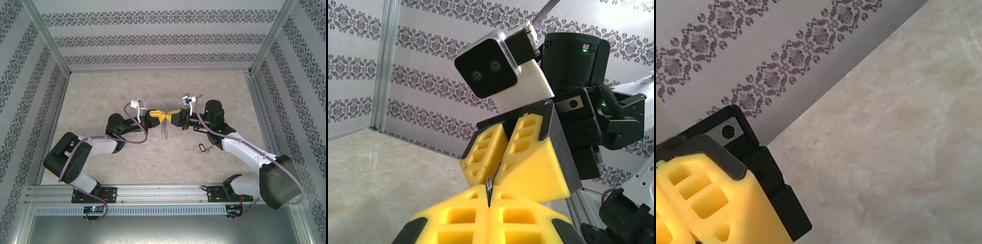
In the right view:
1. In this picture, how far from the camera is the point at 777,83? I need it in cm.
76.3 cm.
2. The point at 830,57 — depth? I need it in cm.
It's about 79.7 cm away.
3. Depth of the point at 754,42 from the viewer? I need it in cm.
It's about 72.8 cm away.
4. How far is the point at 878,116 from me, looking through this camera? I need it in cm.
60.0 cm from the camera.
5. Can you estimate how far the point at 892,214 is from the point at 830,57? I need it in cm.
About 42.1 cm apart.
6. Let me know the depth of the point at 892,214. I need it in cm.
About 44.1 cm from the camera.
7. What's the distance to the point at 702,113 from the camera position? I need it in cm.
Somewhere near 71.5 cm.
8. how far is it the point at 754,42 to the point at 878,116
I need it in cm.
26.8 cm or so.
